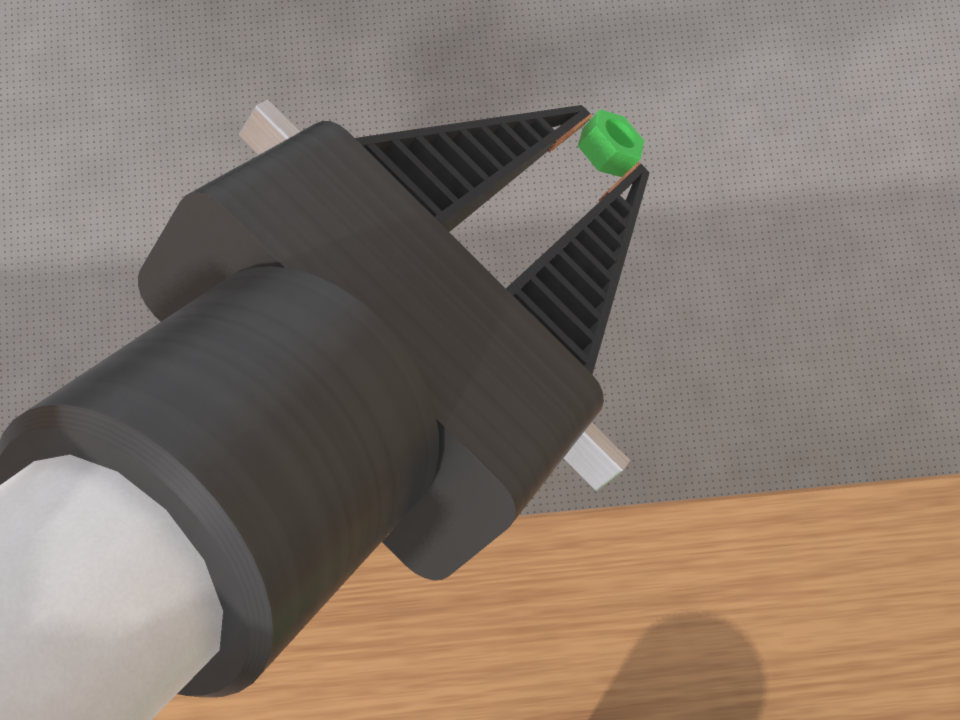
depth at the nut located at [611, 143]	39 centimetres
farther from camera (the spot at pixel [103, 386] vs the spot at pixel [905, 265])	the spot at pixel [905, 265]
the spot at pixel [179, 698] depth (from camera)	59 centimetres
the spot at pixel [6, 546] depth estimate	19 centimetres
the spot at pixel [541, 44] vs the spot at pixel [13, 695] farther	the spot at pixel [541, 44]
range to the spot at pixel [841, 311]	154 centimetres
